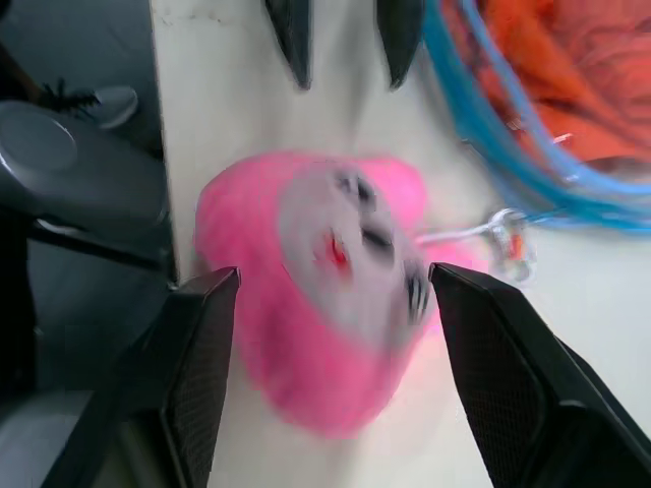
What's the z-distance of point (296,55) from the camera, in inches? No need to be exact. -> 5 inches
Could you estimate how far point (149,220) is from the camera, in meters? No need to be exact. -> 0.39 meters
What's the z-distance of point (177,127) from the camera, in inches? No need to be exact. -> 7 inches
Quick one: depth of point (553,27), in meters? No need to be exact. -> 0.18 meters
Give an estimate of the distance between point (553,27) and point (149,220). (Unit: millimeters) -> 355 millimeters
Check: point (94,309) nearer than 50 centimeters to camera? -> no
